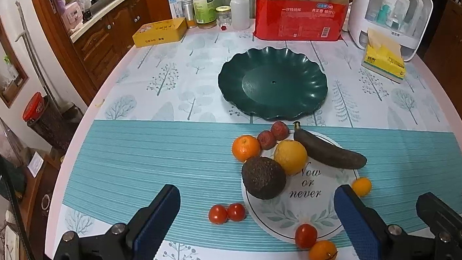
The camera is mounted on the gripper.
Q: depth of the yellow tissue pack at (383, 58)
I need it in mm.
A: 460 millimetres
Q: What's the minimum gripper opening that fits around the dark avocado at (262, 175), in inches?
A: 2.4 inches
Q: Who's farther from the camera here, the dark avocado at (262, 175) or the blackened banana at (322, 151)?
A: the blackened banana
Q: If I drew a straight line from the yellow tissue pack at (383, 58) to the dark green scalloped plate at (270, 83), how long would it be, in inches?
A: 13.5 inches
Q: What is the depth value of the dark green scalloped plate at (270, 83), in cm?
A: 44.7 centimetres
